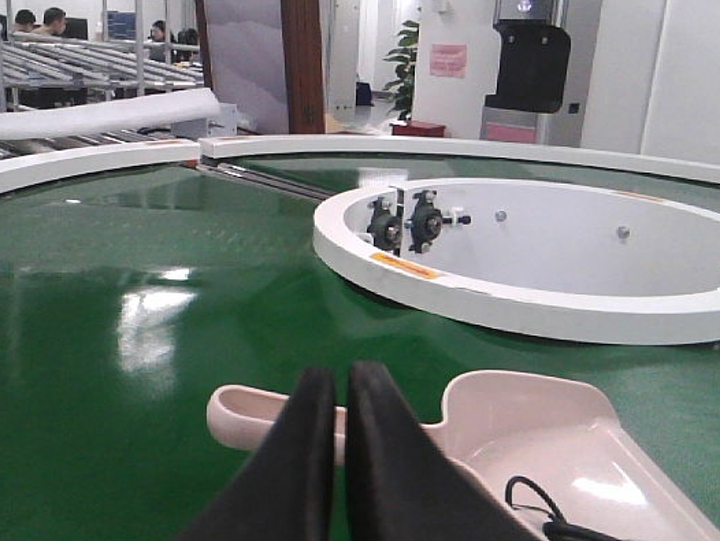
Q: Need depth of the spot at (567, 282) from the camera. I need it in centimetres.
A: 116.0 cm
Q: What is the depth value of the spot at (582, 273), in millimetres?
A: 1150 mm
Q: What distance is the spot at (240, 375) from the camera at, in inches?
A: 20.7 in
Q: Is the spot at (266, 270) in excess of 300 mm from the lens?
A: yes
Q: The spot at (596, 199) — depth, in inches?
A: 44.8 in
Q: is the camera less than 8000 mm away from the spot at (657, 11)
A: yes
